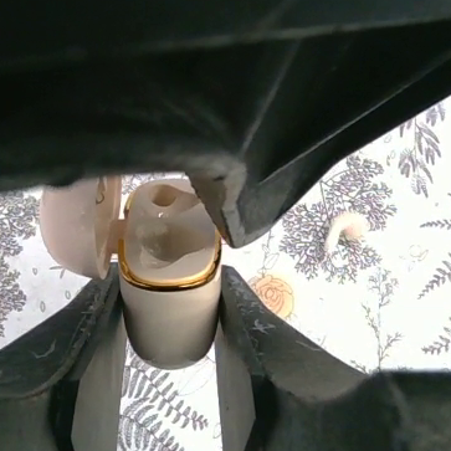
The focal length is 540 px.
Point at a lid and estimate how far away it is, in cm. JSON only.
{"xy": [77, 206], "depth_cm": 11.0}
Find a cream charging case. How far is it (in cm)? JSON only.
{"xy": [165, 242], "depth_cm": 12.0}
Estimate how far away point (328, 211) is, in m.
0.318
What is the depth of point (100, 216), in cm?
11.1
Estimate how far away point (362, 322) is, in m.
0.298
